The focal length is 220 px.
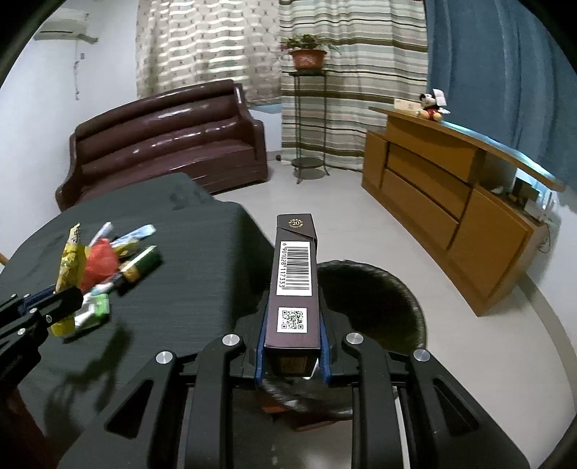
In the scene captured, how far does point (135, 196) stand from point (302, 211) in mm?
1101

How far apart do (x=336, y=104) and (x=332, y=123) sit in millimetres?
195

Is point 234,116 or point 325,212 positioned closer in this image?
point 325,212

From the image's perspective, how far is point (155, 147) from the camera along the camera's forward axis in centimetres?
157.1

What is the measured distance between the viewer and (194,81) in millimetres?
1578

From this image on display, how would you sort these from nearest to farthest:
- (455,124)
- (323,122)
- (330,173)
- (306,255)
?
(306,255)
(455,124)
(323,122)
(330,173)

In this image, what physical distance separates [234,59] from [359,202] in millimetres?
1837

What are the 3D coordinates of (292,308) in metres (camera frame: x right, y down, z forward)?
(0.000, 0.027, 0.089)

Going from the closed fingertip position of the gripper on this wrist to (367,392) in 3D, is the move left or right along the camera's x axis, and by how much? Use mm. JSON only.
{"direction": "right", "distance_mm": 21}

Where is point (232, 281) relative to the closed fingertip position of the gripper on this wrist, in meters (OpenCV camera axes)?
(-0.058, 0.000, 0.076)

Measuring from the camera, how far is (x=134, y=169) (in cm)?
147.1

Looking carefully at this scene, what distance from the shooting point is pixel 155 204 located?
0.394 metres

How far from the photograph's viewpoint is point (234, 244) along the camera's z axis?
246 mm

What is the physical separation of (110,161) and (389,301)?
89.82 inches

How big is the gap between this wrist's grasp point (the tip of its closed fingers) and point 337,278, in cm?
23.5

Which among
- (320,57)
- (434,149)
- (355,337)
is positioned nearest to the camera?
(355,337)

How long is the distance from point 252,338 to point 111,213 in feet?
1.603

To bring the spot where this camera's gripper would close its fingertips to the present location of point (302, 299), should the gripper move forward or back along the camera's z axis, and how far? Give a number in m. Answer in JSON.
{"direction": "back", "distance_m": 0.037}

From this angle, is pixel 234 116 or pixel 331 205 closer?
pixel 331 205

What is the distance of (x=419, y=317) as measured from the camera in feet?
0.792

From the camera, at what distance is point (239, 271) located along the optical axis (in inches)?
9.01

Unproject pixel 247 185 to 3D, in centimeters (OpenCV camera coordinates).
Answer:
(-37.3, -47.8, 178.7)

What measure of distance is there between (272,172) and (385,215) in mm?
1138

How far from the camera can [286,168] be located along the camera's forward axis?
6.793 ft

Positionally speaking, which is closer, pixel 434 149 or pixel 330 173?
pixel 434 149

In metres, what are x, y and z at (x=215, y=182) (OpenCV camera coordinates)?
(-0.598, -0.476, 1.621)

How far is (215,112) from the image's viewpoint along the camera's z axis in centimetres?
175.0
